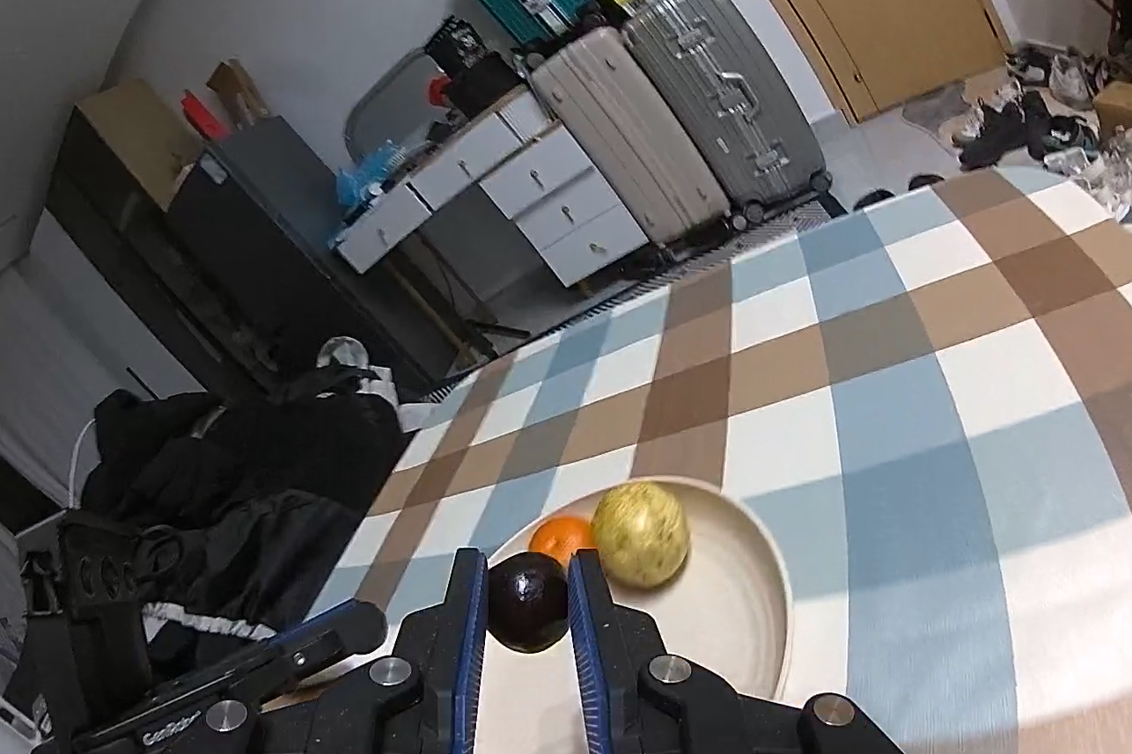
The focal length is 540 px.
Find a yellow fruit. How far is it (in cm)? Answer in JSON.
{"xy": [638, 524], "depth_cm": 23.8}
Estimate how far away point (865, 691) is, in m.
0.153
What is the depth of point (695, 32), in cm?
120.6
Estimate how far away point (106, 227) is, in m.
2.183
